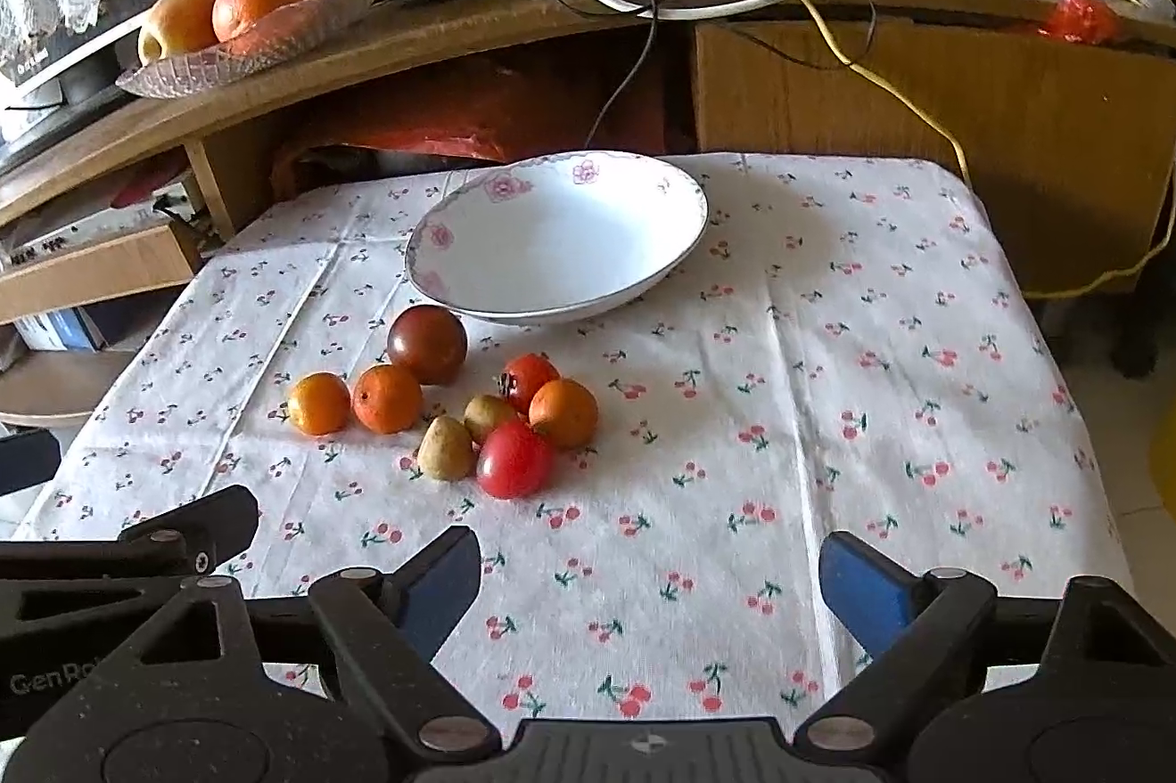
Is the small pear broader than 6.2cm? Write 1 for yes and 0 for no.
0
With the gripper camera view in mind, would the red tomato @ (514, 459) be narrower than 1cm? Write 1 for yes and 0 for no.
0
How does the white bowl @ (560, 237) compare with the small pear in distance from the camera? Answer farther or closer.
farther
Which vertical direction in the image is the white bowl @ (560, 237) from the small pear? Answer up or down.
up
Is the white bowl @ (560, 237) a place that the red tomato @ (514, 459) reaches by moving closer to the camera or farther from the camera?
farther
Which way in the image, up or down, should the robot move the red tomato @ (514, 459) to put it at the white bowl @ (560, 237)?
up
